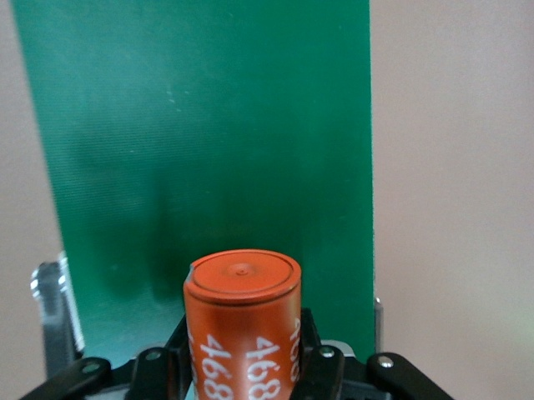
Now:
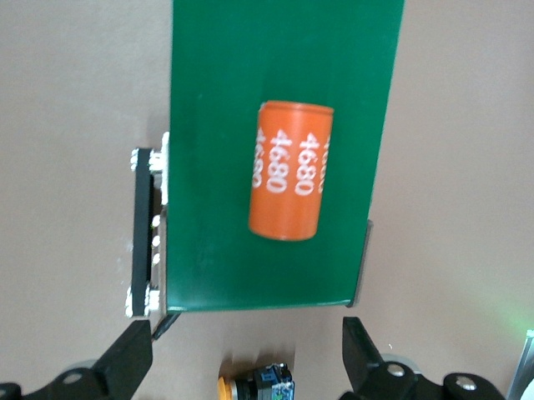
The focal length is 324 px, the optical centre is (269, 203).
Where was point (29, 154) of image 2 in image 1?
out of view
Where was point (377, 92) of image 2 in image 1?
[357, 136]
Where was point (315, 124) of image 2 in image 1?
moved
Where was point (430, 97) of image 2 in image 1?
[420, 117]
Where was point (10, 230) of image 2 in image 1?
out of view
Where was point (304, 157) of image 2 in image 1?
moved
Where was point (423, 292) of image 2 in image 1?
[455, 346]
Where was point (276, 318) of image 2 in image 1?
out of view
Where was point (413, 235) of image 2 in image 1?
[430, 283]
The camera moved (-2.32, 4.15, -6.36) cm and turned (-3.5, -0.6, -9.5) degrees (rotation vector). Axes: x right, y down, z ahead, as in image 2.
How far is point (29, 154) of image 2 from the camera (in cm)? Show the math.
Match in image 1: out of view, so can't triangulate
Depth ≈ 25.1 cm
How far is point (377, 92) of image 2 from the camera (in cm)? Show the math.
Match in image 1: (357, 136)
Lens distortion: small
Without the rotation = (357, 136) rotated by (3.5, 0.6, 9.5) degrees = (374, 131)
Parallax in y = 131 − 92 = 39 px
Pixels from centre = 131 − 203 = -72 px
Depth = (focal length × move down − pixels from centre × move ahead) ÷ parallax = (324 × 4.15 − (-72) × (-6.36)) ÷ 39 = (1344.6 − 457.92) ÷ 39 = 886.68 ÷ 39 = 22.7 cm
